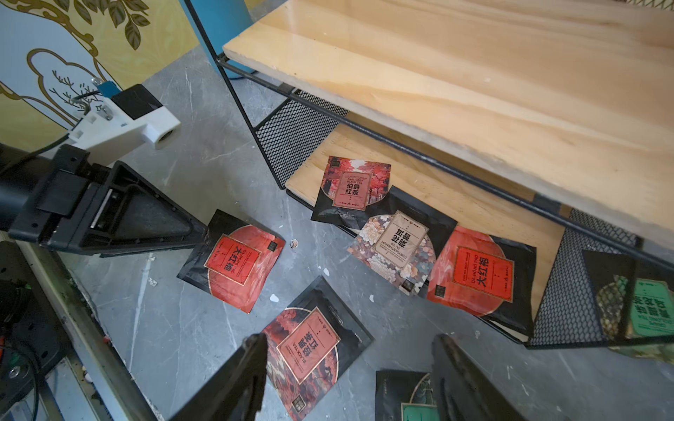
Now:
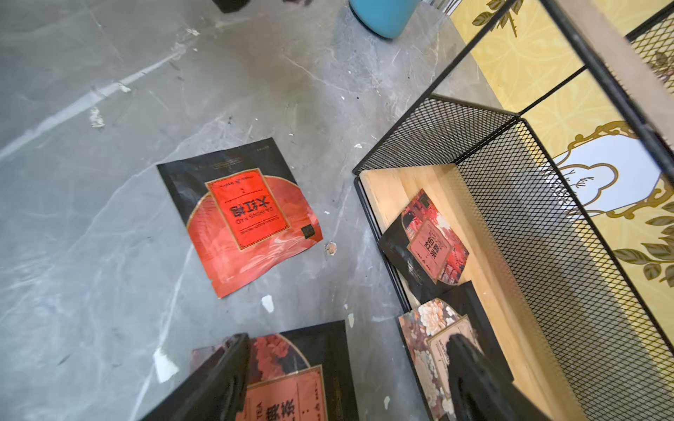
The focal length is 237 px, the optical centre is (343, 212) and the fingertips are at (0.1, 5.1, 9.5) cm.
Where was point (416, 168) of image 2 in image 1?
[320, 145]
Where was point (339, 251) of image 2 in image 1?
[300, 241]
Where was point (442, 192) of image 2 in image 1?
[352, 141]
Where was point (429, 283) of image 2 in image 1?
[360, 213]
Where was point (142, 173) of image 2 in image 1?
[183, 289]
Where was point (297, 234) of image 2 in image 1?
[267, 253]
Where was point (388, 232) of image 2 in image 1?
[317, 206]
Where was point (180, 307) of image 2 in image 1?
[235, 329]
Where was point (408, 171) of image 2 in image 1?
[316, 153]
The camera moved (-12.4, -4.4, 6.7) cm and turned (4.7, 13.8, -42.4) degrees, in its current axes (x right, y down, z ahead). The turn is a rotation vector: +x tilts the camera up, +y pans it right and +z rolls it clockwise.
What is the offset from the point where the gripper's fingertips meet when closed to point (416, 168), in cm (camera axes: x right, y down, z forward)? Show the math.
Same point in image 1: (320, 145)
Lens distortion: small
Corrected for the turn = (320, 145) rotated by (-4.7, -13.8, 42.4) degrees = (312, 144)
Parallax in x = 312 - 416 = -104 px
Pixels from centre = 312 - 343 = -31 px
Depth = (focal length × move right - pixels from centre × move ahead) / parallax = (237 × (-12.4) - (-31) × 6.7) / (-104) = (-2938.8 - (-207.7)) / (-104) = -2731.1 / (-104) = 26.3 cm
Right of the camera ≈ 8.0 cm
Down from the camera ≈ -4.5 cm
From the fingertips = (right, down, depth) - fingertips = (8.0, -4.5, 26.3) - (0.1, 5.1, 9.5) = (7.9, -9.6, 16.8) cm
Between the fingers? no
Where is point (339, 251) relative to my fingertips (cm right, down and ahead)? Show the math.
Same point in image 1: (300, 241)
Lens distortion: small
Corrected for the turn = (300, 241) rotated by (-4.7, -13.8, 42.4) degrees = (225, 201)
Parallax in x = 225 - 339 = -114 px
Pixels from centre = 225 - 343 = -118 px
Depth = (focal length × move right - pixels from centre × move ahead) / parallax = (237 × (-12.4) - (-118) × 6.7) / (-114) = (-2938.8 - (-790.6)) / (-114) = -2148.2 / (-114) = 18.8 cm
Right of the camera = (x - centre x) × depth / focal length = (339 - 343) × 18.8 / 237 = -0.3 cm
Down from the camera = (y - centre y) × depth / focal length = (251 - 212) × 18.8 / 237 = 3.1 cm
From the fingertips = (right, down, depth) - fingertips = (-0.3, 3.1, 18.8) - (0.1, 5.1, 9.5) = (-0.4, -2.0, 9.3) cm
Between the fingers? no
